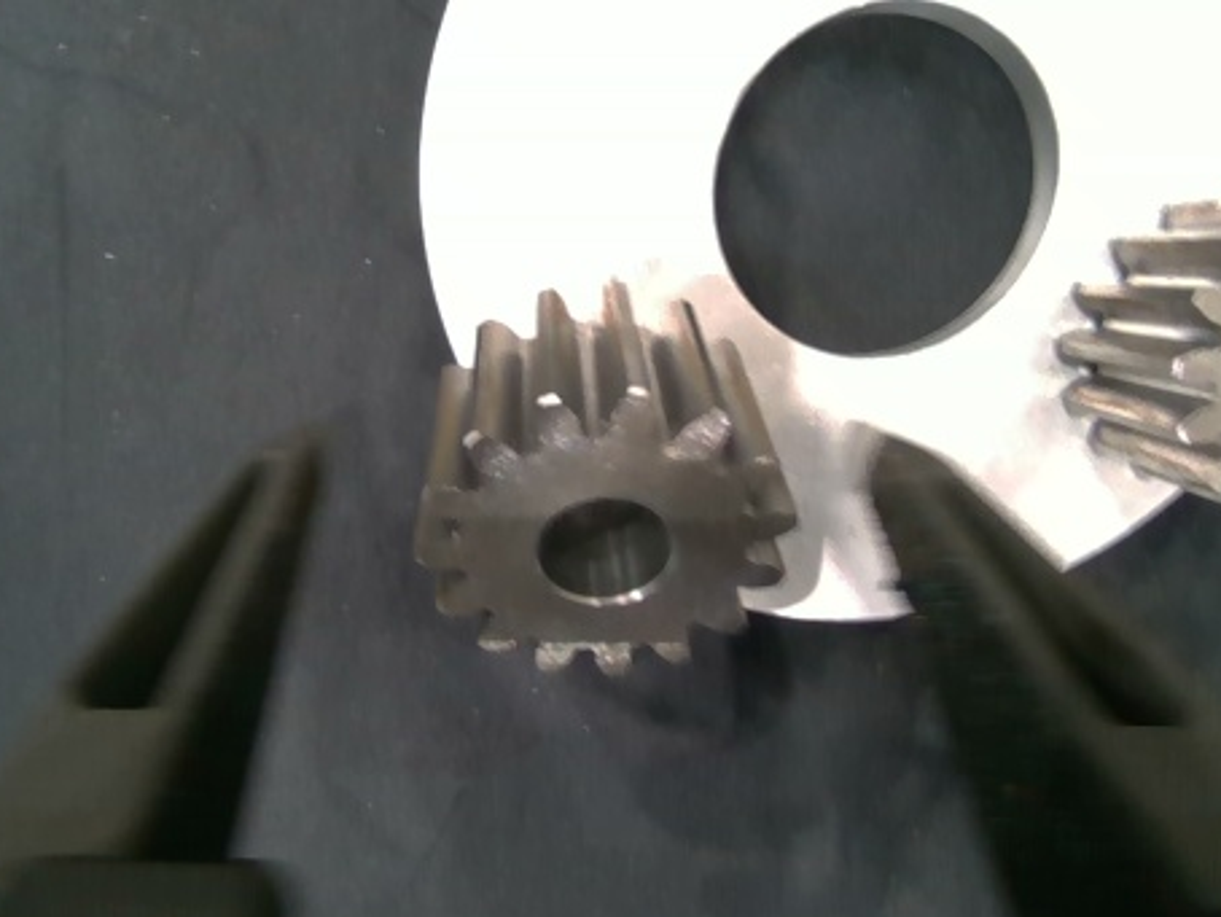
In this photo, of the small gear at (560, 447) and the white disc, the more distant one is the white disc.
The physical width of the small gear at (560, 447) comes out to 4.4 cm.
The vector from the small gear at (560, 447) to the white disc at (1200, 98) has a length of 10.7 cm.
